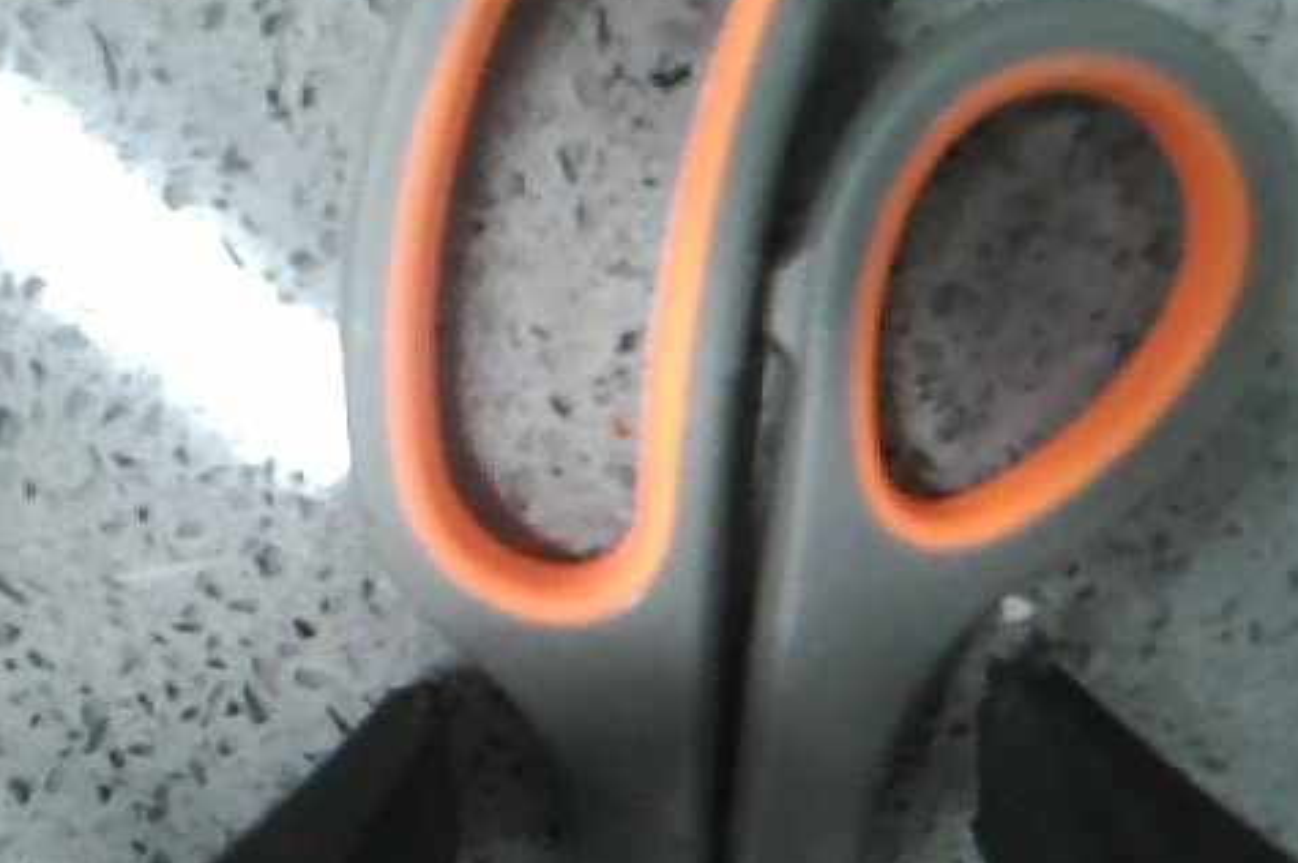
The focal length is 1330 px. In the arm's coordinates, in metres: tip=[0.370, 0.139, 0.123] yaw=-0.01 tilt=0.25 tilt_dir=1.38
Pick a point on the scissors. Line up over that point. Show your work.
Scissors: at (714, 673)
Going straight down, the gripper lands at: (734, 764)
Gap right in the image ≈ -0.002 m
Gap up in the image ≈ 0.009 m
Image right, in the arm's axes = (cos(yaw), sin(yaw)) = (cos(-0.01), sin(-0.01)) = (1.000, -0.010)
Image up, in the arm's axes = (-sin(yaw), cos(yaw)) = (0.010, 1.000)
Move = gap right × image right + gap up × image up = -0.002 × (1.000, -0.010) + 0.009 × (0.010, 1.000) = (-0.002, 0.009) m
Target = tip + move = (0.370, 0.139) + (-0.002, 0.009) = (0.368, 0.148) m
Length of the move = √((-0.002)² + 0.009²) = 0.009 m
Already lined up (within 0.02 m)? 0.009 < 0.02, so yes
